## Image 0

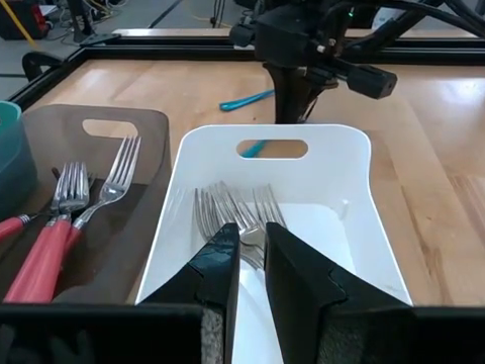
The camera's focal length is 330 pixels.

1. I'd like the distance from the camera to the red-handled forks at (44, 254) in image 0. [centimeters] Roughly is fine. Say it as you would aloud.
twenty-two centimetres
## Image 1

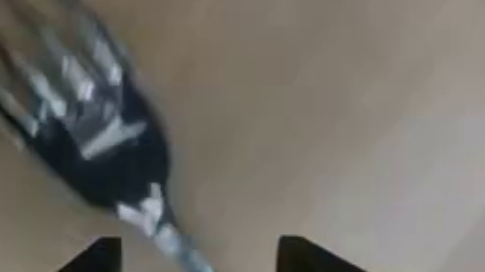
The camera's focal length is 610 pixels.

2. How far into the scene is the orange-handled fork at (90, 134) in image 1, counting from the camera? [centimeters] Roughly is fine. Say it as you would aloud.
nine centimetres
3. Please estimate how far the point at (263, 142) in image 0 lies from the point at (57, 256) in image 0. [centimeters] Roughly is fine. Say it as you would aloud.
twenty-four centimetres
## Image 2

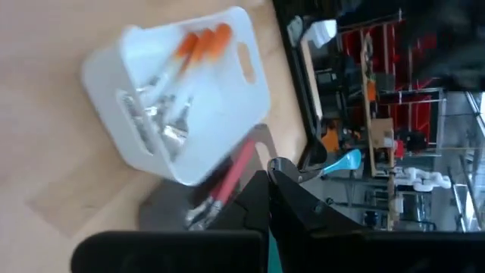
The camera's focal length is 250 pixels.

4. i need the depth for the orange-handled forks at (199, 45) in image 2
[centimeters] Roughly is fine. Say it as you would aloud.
thirty-one centimetres
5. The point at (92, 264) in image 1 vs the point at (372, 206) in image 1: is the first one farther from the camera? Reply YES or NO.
NO
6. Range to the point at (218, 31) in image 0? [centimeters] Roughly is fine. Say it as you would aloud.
sixty-four centimetres
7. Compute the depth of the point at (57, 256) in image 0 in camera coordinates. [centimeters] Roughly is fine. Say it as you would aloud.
twenty-two centimetres
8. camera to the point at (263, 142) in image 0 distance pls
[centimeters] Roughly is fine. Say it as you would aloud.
thirty-eight centimetres
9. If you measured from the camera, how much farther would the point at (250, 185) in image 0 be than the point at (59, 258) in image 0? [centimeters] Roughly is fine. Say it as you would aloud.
eight centimetres
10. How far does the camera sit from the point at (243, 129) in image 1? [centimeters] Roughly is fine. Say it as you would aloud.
eleven centimetres
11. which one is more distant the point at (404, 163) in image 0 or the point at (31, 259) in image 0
the point at (404, 163) in image 0
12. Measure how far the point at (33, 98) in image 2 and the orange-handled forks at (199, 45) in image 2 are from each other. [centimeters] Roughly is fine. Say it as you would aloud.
nineteen centimetres
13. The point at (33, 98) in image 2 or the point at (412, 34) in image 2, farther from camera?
the point at (412, 34) in image 2
